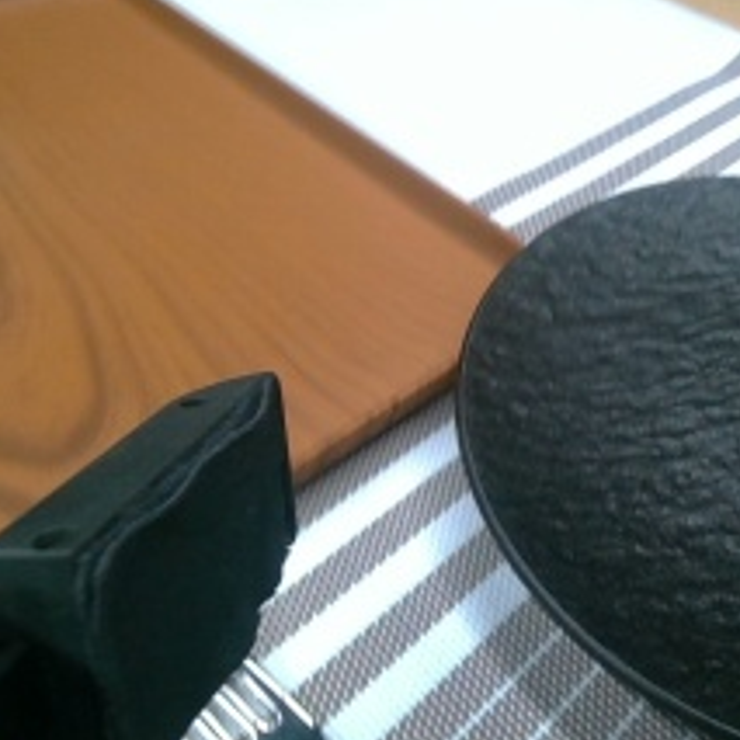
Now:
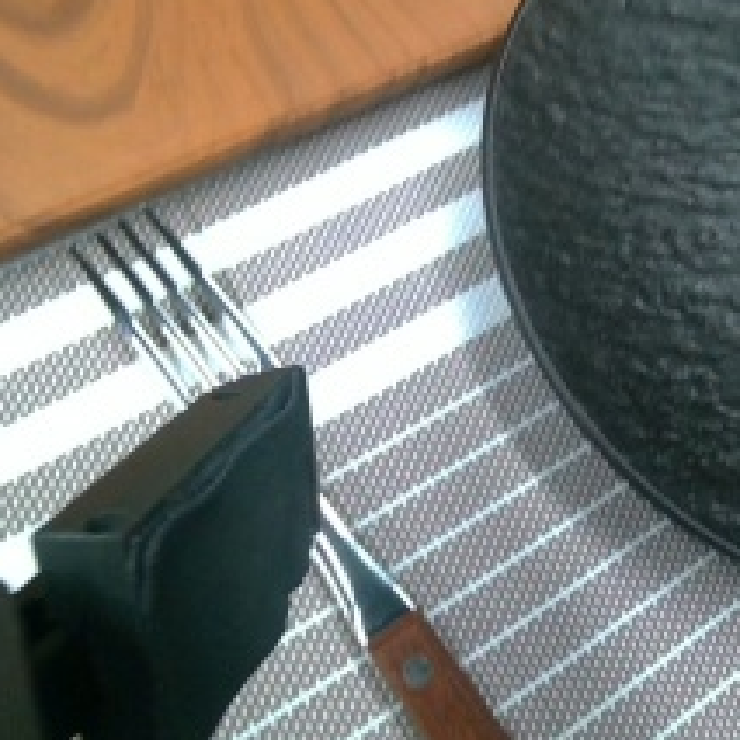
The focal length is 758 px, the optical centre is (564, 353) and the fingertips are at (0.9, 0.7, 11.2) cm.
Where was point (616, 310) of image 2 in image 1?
[621, 560]
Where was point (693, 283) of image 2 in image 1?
[683, 520]
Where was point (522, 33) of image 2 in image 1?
[474, 354]
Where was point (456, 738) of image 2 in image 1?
out of view
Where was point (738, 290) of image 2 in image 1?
[727, 516]
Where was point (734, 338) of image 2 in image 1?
out of view
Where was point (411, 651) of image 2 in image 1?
out of view
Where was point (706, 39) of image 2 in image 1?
[627, 327]
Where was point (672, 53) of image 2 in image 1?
[602, 344]
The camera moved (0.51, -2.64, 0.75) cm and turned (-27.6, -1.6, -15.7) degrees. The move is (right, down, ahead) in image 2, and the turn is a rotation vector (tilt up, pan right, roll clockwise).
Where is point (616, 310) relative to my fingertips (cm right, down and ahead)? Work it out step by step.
In image 1: (621, 560)
Lens distortion: small
Without the rotation = (621, 560) rotated by (27.6, 1.6, 15.7) degrees = (634, 203)
Shift in y = 203 − 310 = -107 px
Pixels from centre = 203 − 353 = -150 px
Depth = (focal length × move down − pixels from centre × move ahead) / shift = (758 × (-2.64) − (-150) × 0.75) / (-107) = (-2001.12 − (-112.5)) / (-107) = -1888.62 / (-107) = 17.7 cm
Right of the camera = (x − centre x) × depth / focal length = (616 − 564) × 17.7 / 758 = 1.2 cm
Down from the camera = (y − centre y) × depth / focal length = (310 − 353) × 17.7 / 758 = -1.0 cm
From the fingertips = (right, down, depth) − fingertips = (1.2, -1.0, 17.7) − (0.9, 0.7, 11.2) = (0.3, -1.7, 6.5) cm
Would closing now pinch that exact spot? no
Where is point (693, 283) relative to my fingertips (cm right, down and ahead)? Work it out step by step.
In image 1: (683, 520)
Lens distortion: small
Without the rotation = (683, 520) rotated by (27.6, 1.6, 15.7) degrees = (706, 182)
Shift in y = 182 − 283 = -101 px
Pixels from centre = 182 − 353 = -171 px
Depth = (focal length × move down − pixels from centre × move ahead) / shift = (758 × (-2.64) − (-171) × 0.75) / (-101) = (-2001.12 − (-128.25)) / (-101) = -1872.87 / (-101) = 18.5 cm
Right of the camera = (x − centre x) × depth / focal length = (693 − 564) × 18.5 / 758 = 3.1 cm
Down from the camera = (y − centre y) × depth / focal length = (283 − 353) × 18.5 / 758 = -1.7 cm
From the fingertips = (right, down, depth) − fingertips = (3.1, -1.7, 18.5) − (0.9, 0.7, 11.2) = (2.2, -2.4, 7.3) cm
Would closing now pinch that exact spot? no
